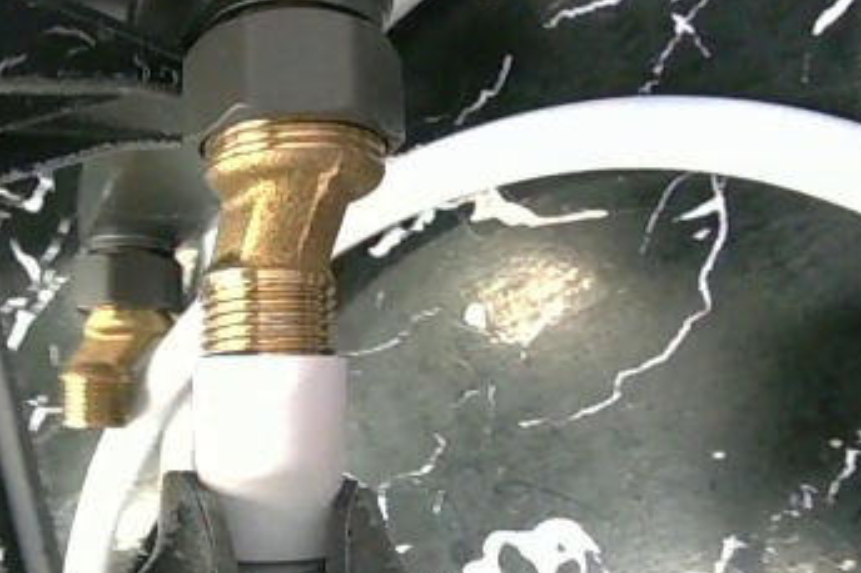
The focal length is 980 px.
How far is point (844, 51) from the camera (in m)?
0.176
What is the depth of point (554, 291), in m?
0.218
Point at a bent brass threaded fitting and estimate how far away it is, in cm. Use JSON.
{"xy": [284, 176], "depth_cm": 13.4}
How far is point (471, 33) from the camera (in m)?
0.231
